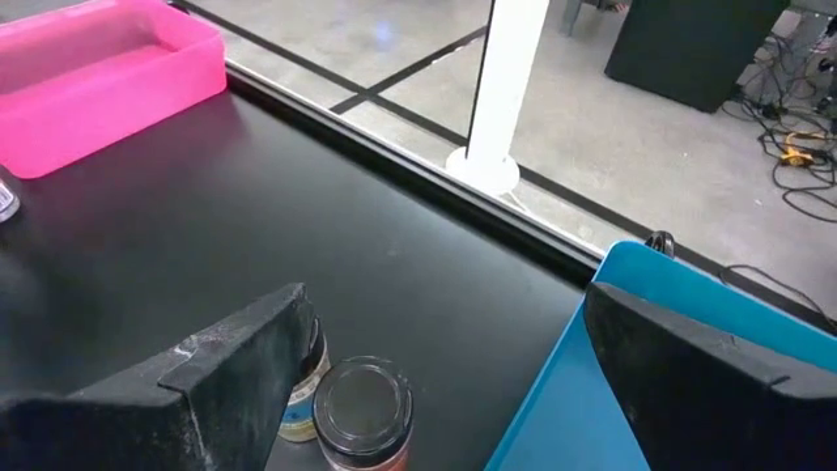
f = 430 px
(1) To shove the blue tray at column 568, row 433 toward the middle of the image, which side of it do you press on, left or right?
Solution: right
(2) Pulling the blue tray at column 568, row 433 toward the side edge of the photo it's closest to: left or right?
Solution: right
